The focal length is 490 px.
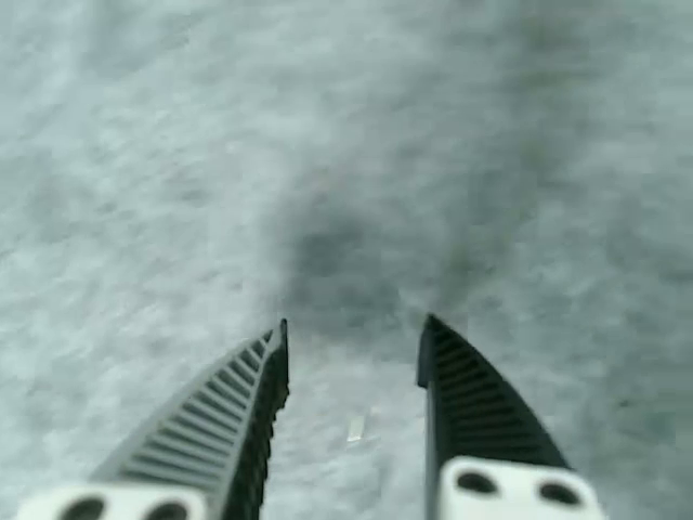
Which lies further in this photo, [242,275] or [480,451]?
[242,275]

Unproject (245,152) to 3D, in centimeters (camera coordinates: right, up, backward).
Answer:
(-2.1, 2.4, -11.2)

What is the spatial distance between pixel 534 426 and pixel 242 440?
0.051m

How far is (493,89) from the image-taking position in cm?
10.7

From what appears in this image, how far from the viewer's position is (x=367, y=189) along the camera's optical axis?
11.3 cm

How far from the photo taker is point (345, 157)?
0.112 meters

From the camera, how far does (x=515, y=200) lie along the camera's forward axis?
113 mm

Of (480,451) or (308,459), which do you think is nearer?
(480,451)

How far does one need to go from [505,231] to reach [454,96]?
0.033 metres

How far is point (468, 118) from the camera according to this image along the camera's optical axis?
4.29 inches

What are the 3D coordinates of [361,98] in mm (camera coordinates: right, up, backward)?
(6, 35, -108)

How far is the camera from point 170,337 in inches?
4.84

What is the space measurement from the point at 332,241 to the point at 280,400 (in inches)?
1.49

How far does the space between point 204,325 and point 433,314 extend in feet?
0.185

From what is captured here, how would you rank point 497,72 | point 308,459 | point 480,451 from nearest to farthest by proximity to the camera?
point 480,451, point 497,72, point 308,459

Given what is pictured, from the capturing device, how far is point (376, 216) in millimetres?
115

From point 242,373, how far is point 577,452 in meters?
0.091

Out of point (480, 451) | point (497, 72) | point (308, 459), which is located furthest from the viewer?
point (308, 459)

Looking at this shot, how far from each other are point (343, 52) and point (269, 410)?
7.7 cm

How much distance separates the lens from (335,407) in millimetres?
125

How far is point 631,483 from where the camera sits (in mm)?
132

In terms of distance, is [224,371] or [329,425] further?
[329,425]

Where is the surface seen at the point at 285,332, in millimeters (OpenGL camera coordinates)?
(-12, -17, -113)
